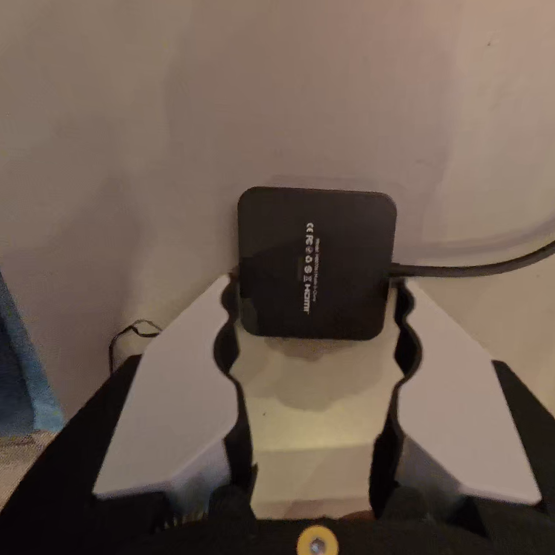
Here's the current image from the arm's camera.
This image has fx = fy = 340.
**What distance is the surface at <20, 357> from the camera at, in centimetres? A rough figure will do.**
About 22 centimetres.

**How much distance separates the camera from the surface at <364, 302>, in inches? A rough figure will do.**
About 6 inches.

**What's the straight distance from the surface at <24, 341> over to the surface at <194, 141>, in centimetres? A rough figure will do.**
About 16 centimetres.

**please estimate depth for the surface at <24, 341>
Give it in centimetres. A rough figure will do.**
About 22 centimetres.

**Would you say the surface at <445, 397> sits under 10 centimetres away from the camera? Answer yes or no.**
Yes.

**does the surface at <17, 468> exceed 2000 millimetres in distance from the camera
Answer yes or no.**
No.

